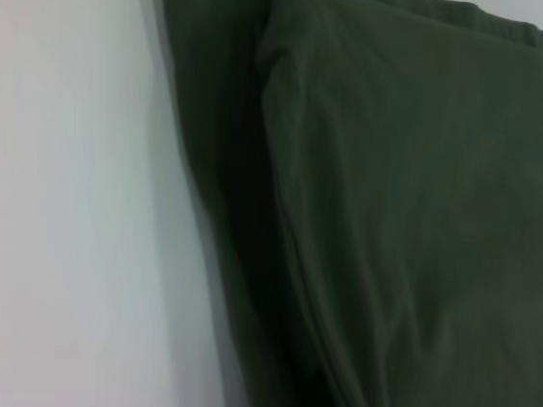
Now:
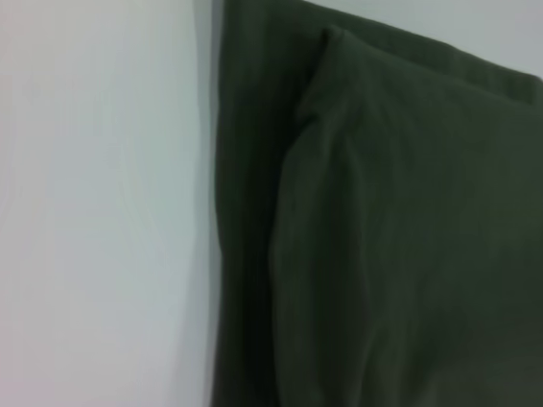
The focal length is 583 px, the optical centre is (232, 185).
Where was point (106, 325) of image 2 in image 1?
out of view
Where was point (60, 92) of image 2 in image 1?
out of view
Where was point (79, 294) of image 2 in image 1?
out of view
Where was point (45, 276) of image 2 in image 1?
out of view
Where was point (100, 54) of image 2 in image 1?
out of view
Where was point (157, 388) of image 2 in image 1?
out of view
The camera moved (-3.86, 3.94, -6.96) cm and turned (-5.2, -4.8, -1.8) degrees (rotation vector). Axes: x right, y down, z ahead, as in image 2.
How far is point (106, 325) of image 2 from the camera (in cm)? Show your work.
Same point in image 1: out of view, so can't triangulate
Depth ≈ 19.8 cm
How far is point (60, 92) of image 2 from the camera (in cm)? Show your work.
Same point in image 1: out of view, so can't triangulate
Depth ≈ 21.0 cm
